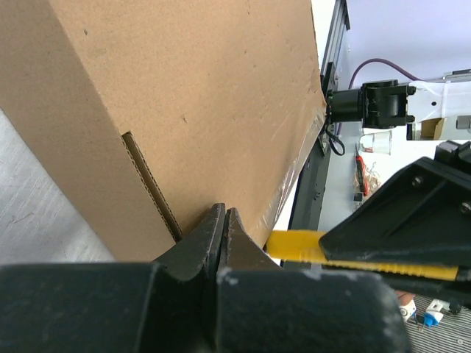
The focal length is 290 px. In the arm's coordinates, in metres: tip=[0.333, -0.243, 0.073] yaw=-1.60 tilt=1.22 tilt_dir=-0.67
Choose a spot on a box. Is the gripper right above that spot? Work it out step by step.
Box: at (160, 109)
Where the gripper would land: (210, 211)
Offset right in the image ≈ -0.032 m
Offset up in the image ≈ 0.048 m
Image right, in the arm's axes = (cos(yaw), sin(yaw)) = (cos(-1.60), sin(-1.60)) = (-0.029, -1.000)
Image up, in the arm's axes = (-sin(yaw), cos(yaw)) = (1.000, -0.029)
Move = offset right * image right + offset up * image up = -0.032 * (-0.029, -1.000) + 0.048 * (1.000, -0.029) = (0.049, 0.031) m
Target = tip + move = (0.333, -0.243) + (0.049, 0.031) = (0.382, -0.212) m
Distance to move = sqrt(0.049^2 + 0.031^2) = 0.058 m
Lined up (within 0.02 m)? 0.058 >= 0.02, so no
